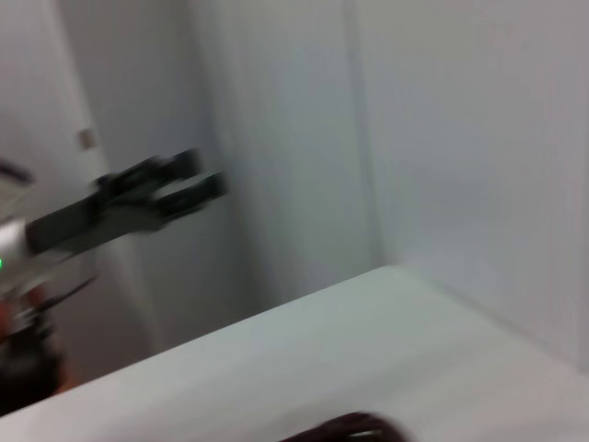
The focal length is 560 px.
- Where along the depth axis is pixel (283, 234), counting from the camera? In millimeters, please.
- It's about 1238 mm away.
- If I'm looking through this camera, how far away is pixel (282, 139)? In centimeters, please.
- Roughly 107.4 cm from the viewpoint.
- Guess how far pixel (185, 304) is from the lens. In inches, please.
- Roughly 59.9 in from the viewpoint.
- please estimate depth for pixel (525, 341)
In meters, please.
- 0.597 m or so.
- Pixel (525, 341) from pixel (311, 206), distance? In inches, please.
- My estimate is 20.4 in.
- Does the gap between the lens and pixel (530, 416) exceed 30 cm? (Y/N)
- Y
